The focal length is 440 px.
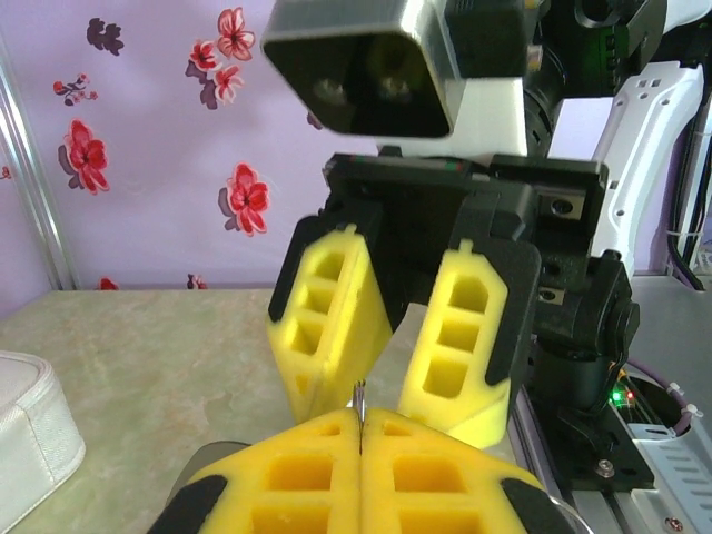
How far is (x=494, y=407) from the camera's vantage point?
107mm

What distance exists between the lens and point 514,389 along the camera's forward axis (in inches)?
4.48

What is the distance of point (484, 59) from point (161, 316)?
2.077ft

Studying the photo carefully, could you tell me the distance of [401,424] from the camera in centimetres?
8.1

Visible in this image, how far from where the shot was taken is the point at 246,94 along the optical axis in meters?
0.650

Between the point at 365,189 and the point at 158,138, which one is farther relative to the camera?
the point at 158,138

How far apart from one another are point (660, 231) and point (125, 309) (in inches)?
32.40

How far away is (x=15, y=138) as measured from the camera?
2.282ft

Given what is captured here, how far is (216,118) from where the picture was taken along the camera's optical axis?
2.197 ft

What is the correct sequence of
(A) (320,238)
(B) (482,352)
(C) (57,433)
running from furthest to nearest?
(C) (57,433), (A) (320,238), (B) (482,352)

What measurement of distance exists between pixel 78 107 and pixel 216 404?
0.546 metres

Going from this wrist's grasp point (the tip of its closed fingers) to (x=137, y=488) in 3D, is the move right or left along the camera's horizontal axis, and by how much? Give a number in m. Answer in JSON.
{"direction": "left", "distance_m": 0.180}

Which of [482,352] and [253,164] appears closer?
[482,352]

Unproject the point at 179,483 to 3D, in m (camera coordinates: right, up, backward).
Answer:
(-0.142, -0.174, -0.348)

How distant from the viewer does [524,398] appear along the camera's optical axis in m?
0.410

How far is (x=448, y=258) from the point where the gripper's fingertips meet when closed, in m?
0.050

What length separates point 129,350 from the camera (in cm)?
55.4

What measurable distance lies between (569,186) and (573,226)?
15 millimetres

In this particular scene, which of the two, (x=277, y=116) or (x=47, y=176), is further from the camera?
(x=47, y=176)

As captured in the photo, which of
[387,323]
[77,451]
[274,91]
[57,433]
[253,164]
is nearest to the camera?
[387,323]

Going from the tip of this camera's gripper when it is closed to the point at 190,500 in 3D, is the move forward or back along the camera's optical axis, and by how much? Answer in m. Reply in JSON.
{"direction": "back", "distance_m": 0.037}

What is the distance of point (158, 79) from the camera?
656 mm

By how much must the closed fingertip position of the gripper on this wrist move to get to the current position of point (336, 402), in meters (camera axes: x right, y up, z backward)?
(-0.007, -0.012, -0.039)

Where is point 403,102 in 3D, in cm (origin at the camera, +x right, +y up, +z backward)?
(1.2, 4.0, -10.6)

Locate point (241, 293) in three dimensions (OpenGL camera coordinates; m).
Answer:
(-0.183, -0.042, -0.700)

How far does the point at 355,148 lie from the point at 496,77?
57.1 cm

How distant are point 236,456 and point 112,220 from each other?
0.800 meters
